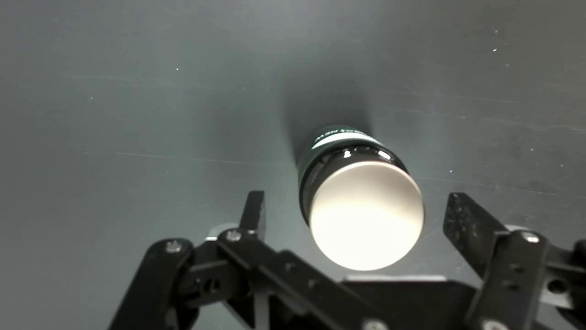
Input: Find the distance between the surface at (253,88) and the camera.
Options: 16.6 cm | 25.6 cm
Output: 25.6 cm
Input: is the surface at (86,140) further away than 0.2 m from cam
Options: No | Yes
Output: Yes
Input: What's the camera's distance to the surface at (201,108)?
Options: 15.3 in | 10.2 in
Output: 10.2 in
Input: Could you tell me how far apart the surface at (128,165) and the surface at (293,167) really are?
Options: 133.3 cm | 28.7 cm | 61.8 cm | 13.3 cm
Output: 13.3 cm
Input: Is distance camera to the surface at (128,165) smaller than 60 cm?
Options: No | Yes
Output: Yes
